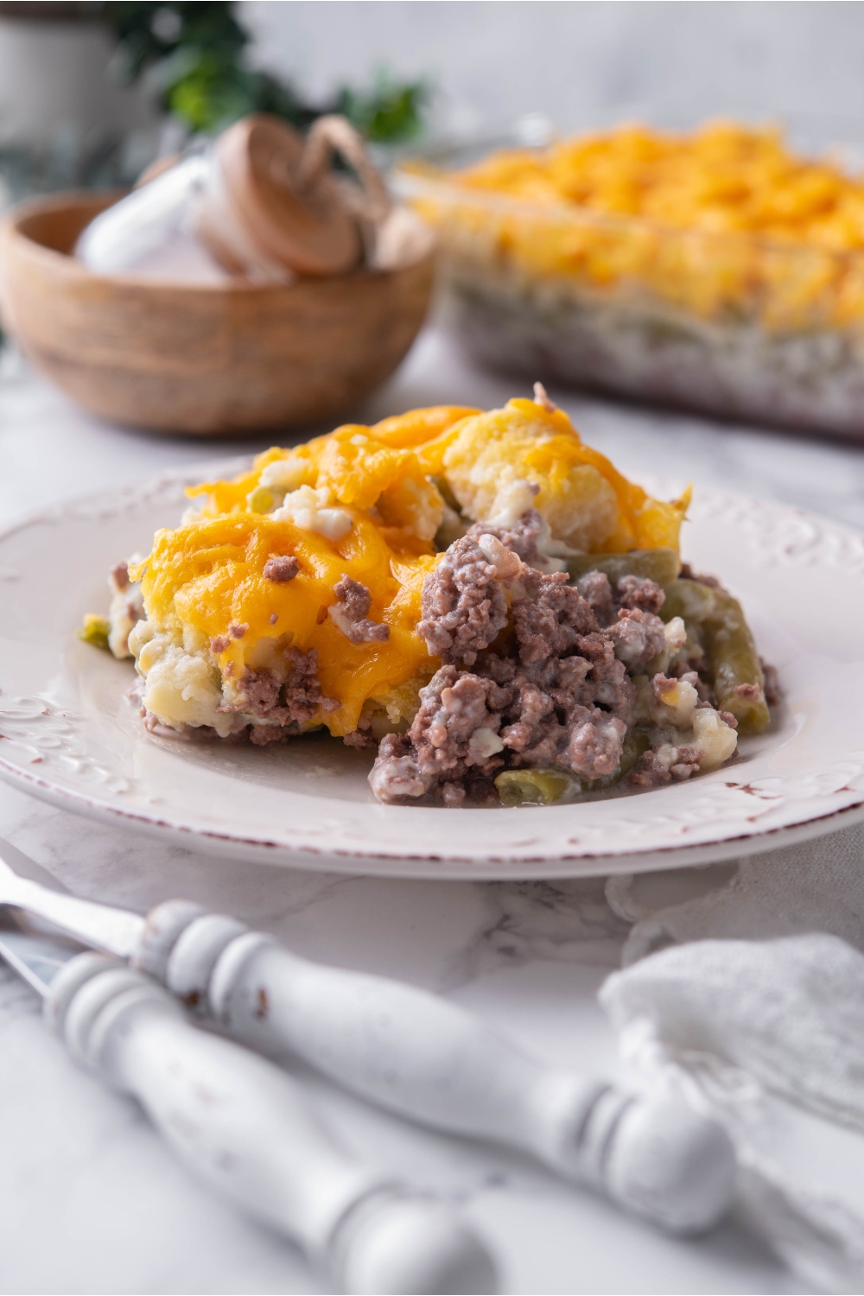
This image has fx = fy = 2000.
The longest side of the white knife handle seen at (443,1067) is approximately 0.095 metres.
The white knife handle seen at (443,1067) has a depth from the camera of 0.298 metres.
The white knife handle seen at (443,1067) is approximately 0.017 metres in width.
